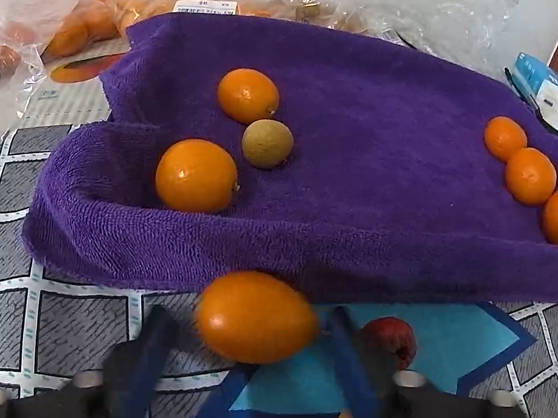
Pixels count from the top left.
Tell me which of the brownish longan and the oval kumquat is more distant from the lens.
brownish longan
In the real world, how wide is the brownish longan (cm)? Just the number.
2.4
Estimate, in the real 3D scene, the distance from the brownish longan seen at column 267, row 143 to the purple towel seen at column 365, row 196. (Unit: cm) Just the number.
5.7
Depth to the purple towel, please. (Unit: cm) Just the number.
16.8
